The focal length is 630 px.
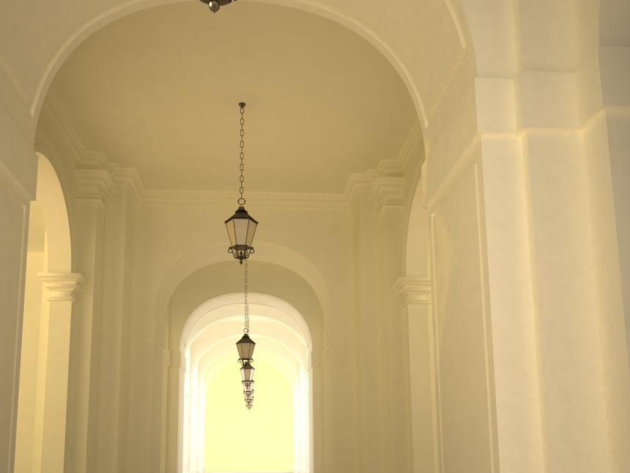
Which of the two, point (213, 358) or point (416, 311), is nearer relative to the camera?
point (416, 311)

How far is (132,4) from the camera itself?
20.8 ft

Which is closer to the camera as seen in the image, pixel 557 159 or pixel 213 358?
pixel 557 159

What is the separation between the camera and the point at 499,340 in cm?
428

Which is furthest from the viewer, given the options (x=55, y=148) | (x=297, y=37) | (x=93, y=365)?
(x=93, y=365)

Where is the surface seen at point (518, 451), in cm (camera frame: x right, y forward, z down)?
(135, 405, 141)

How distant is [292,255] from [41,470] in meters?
6.52

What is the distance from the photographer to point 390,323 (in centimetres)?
1116

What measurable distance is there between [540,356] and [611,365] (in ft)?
1.44

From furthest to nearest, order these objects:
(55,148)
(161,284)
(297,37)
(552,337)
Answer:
1. (161,284)
2. (55,148)
3. (297,37)
4. (552,337)

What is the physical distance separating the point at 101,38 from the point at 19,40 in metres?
3.42

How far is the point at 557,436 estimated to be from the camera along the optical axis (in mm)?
4008

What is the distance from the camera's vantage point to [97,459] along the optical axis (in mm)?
10500

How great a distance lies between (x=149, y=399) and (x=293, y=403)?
2166 centimetres

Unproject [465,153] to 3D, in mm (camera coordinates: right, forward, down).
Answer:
(1145, 5042, -620)

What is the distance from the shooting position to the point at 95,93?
988 centimetres

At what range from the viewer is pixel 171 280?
1353cm

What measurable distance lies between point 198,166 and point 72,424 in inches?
205

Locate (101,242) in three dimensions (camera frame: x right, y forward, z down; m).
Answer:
(-3.86, 11.53, 0.11)

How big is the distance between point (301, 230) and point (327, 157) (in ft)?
6.60

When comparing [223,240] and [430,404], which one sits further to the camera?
[223,240]

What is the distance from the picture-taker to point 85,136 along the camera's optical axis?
11.1 meters

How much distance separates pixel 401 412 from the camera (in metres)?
10.7
